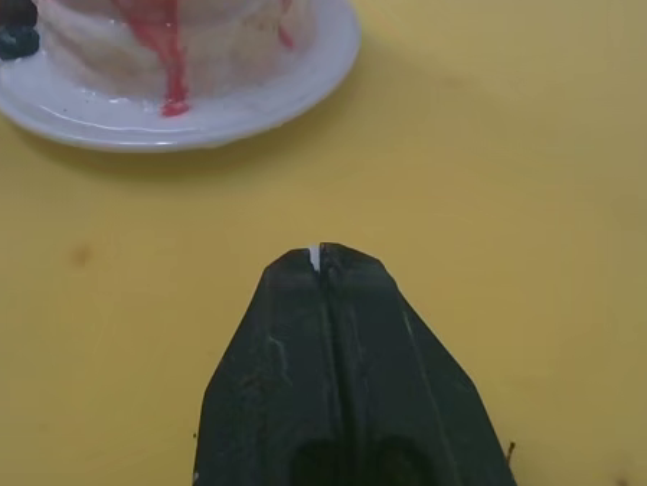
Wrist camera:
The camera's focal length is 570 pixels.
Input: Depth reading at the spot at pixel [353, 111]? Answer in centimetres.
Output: 18.3 centimetres.
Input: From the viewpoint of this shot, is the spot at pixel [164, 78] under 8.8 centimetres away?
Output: No.
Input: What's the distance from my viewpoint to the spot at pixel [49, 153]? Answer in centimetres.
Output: 16.1 centimetres.
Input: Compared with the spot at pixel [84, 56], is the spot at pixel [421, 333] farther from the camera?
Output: No.
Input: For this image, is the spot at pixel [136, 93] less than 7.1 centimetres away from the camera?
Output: No.
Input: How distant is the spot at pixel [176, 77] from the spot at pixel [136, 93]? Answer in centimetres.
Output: 1.3 centimetres.
